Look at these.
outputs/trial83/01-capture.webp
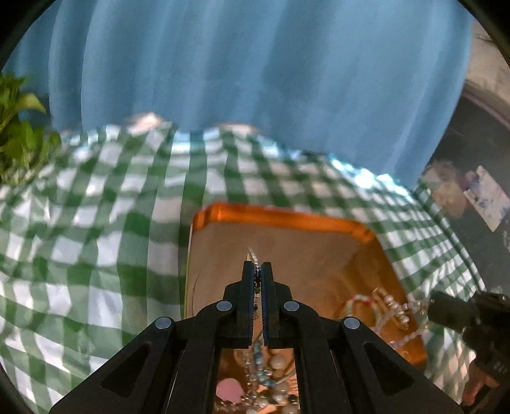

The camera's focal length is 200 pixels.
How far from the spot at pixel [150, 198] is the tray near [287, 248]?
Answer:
about 16.6 cm
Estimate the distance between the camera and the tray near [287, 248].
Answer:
about 21.7 cm
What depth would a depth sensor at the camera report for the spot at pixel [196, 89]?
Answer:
about 26.8 cm
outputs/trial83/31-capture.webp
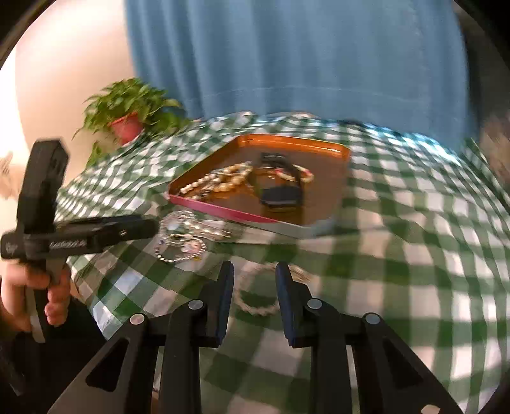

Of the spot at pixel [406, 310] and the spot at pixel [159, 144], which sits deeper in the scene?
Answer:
the spot at pixel [159, 144]
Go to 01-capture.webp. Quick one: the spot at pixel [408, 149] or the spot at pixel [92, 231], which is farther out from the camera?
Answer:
the spot at pixel [408, 149]
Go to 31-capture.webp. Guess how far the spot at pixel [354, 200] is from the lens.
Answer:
about 22.6 cm
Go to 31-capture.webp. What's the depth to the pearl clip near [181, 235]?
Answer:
about 21.8 cm
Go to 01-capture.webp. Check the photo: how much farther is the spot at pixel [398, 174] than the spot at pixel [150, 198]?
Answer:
about 25.3 cm
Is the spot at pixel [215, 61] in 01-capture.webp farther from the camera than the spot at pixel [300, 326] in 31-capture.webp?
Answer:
yes
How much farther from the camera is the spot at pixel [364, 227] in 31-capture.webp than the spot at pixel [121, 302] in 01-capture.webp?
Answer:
7.7 cm
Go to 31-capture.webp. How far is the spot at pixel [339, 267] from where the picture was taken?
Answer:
about 15.7 cm
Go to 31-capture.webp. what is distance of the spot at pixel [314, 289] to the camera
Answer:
about 14.7 cm
